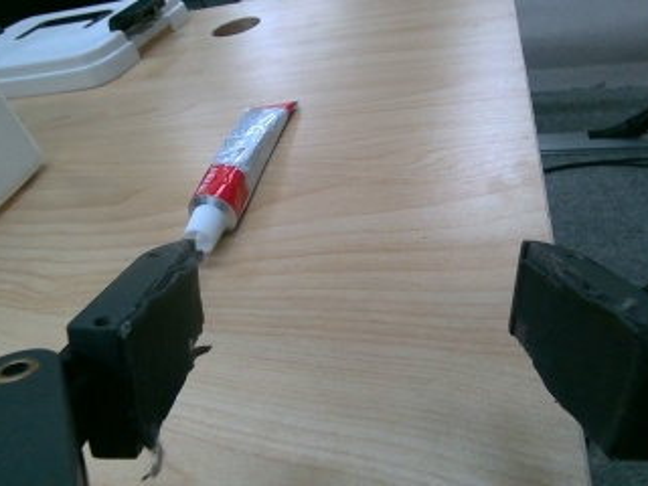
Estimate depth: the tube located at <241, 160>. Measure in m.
I'd estimate 0.206 m.
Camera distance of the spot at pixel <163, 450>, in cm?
The spot at pixel <163, 450> sits about 12.9 cm away.
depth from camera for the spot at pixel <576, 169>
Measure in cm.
It's about 111.1 cm away.
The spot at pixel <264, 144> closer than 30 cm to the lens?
yes
